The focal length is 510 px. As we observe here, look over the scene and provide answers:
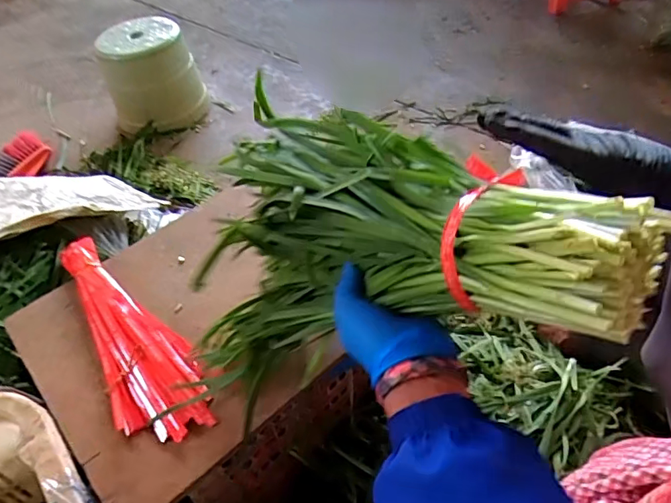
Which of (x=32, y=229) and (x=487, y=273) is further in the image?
(x=32, y=229)

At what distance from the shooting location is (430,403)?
318 millimetres

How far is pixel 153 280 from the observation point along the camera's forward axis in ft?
2.281

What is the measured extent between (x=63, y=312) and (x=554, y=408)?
644mm

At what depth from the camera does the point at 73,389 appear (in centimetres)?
58.8

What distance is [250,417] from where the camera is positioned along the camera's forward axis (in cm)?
54.5

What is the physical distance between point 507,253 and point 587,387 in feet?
1.405

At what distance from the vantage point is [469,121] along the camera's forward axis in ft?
4.526

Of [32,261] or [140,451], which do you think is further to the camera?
[32,261]

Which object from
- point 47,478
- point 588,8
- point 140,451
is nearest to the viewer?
point 47,478

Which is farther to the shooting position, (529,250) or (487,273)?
(487,273)

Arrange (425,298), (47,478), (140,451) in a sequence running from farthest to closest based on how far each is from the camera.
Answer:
(140,451) > (47,478) > (425,298)

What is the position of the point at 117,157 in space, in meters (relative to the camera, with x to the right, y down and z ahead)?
(-0.572, -0.246, 1.326)

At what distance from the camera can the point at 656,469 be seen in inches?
16.52

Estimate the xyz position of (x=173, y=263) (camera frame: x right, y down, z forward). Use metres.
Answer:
(-0.230, 0.016, 0.719)

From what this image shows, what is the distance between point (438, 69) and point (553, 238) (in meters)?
1.480

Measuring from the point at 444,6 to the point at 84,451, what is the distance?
5.234 feet

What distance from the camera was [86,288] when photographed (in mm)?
667

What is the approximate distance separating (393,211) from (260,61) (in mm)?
1512

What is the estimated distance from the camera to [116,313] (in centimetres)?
62.4

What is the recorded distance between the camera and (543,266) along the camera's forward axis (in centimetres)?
28.0

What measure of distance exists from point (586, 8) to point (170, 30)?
4.410 feet

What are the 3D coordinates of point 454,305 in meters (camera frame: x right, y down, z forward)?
(0.083, 0.037, 0.350)
